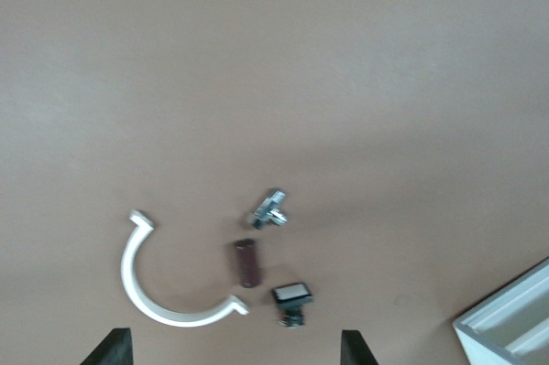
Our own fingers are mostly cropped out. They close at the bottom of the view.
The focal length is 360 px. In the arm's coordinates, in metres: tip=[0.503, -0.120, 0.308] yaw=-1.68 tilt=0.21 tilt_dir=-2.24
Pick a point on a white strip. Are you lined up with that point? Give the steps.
White strip: pixel (232, 304)
Where the gripper would land: (207, 217)
Error right in the image ≈ 0.027 m
Error up in the image ≈ -0.119 m
Image right, in the arm's axes = (cos(yaw), sin(yaw)) = (cos(-1.68), sin(-1.68)) = (-0.109, -0.994)
Image up, in the arm's axes = (-sin(yaw), cos(yaw)) = (0.994, -0.109)
Move = error right · image right + error up · image up = 0.027 · (-0.109, -0.994) + (-0.119) · (0.994, -0.109) = (-0.121, -0.014) m
Goal = tip + move = (0.503, -0.120) + (-0.121, -0.014) = (0.382, -0.134) m
Distance to move = √((-0.121)² + (-0.014)²) = 0.122 m
Lined up (within 0.02 m)? 0.122 ≥ 0.02, so no
